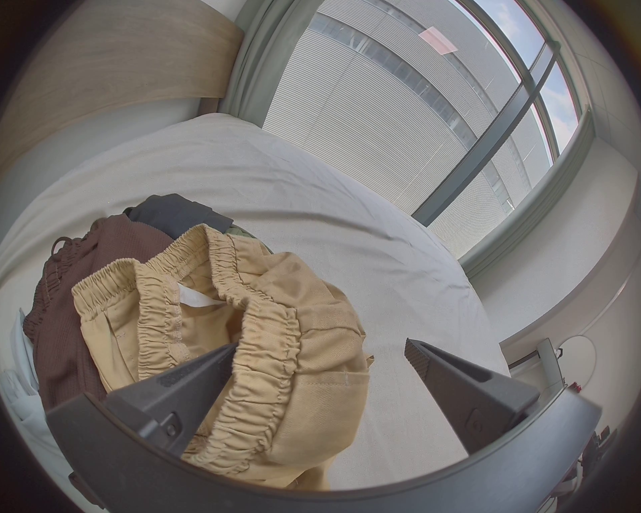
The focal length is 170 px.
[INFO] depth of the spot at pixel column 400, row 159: 103.1 cm
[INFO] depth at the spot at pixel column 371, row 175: 111.4 cm
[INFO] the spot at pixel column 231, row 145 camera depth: 48.6 cm
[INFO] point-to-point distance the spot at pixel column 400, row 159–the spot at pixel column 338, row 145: 43.3 cm
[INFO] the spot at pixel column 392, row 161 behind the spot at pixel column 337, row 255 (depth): 65.7 cm
